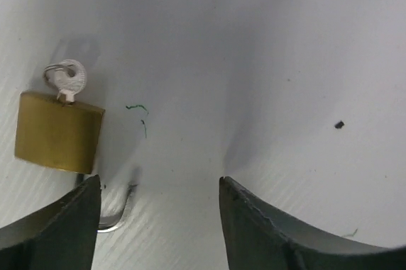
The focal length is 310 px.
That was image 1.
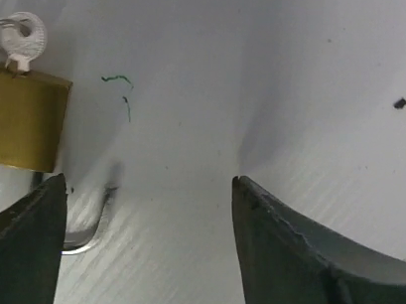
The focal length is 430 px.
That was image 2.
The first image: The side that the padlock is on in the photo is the left.
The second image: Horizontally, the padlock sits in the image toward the left.
